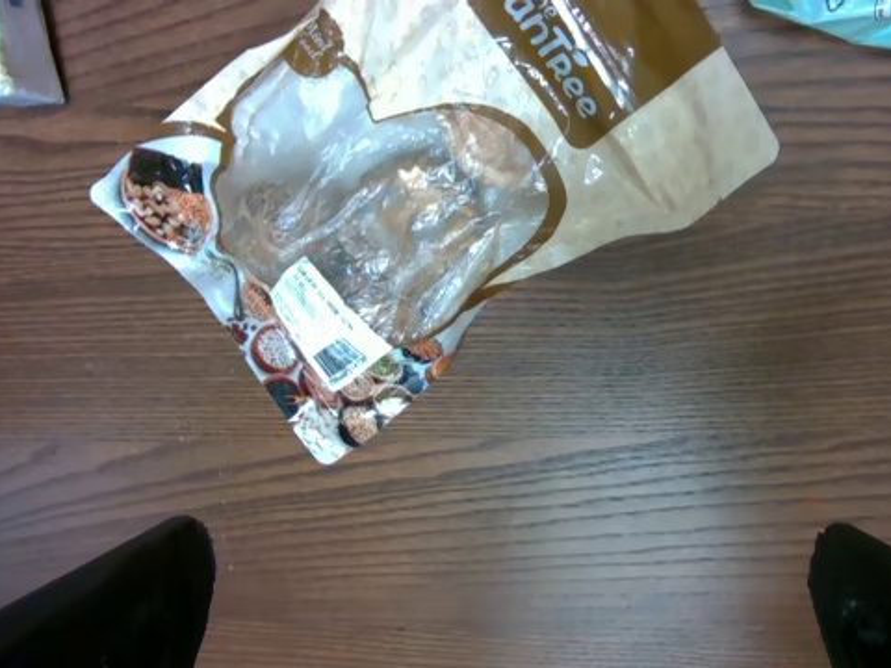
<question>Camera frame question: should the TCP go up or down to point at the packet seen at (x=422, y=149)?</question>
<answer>up</answer>
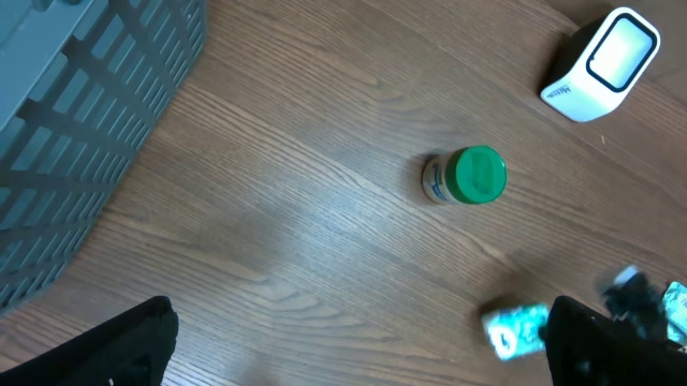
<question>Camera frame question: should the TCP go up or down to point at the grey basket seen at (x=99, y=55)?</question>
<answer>up</answer>
